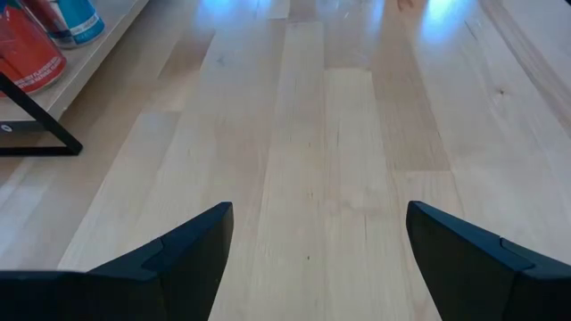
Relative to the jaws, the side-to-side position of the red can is 218mm left.
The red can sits 232mm from the camera.
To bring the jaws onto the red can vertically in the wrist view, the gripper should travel 55mm up.
